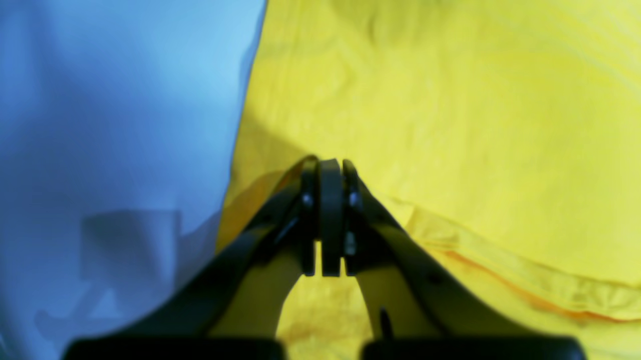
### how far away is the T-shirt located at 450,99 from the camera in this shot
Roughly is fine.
18 centimetres

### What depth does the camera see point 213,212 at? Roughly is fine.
16 centimetres

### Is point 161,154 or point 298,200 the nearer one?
point 298,200

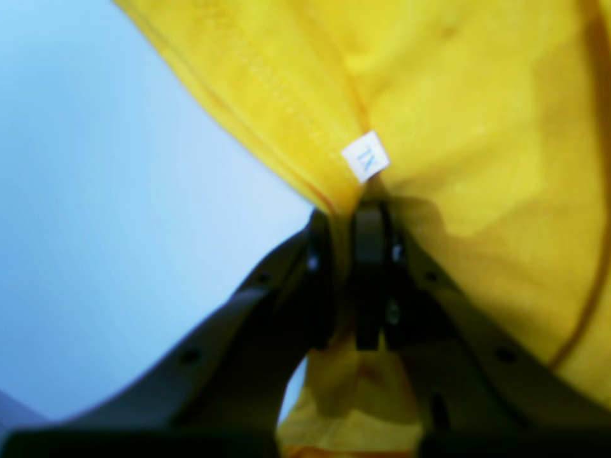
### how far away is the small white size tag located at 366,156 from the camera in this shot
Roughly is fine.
11 centimetres

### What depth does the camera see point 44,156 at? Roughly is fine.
18 centimetres

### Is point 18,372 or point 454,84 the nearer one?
point 454,84

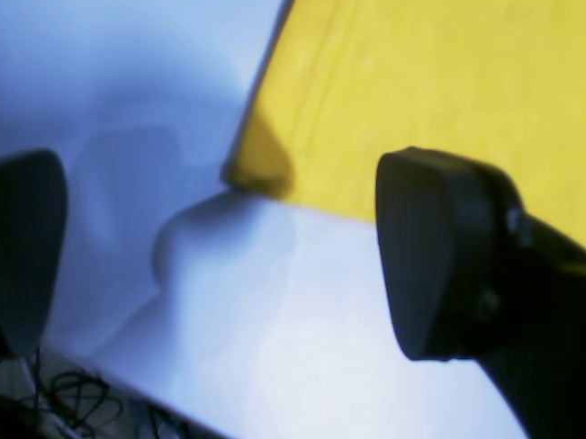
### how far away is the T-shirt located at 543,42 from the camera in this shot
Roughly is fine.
19 centimetres

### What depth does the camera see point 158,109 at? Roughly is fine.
12 centimetres

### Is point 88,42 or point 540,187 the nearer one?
point 88,42

